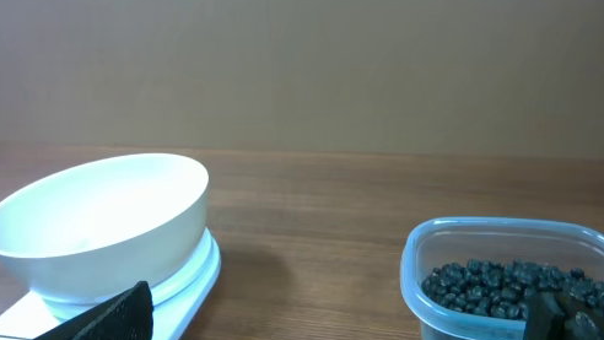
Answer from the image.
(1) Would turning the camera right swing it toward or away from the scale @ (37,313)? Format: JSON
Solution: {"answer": "away from"}
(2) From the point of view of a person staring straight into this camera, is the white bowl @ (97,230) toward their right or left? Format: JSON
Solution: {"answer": "right"}
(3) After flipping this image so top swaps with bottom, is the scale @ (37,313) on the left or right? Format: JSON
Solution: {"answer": "left"}
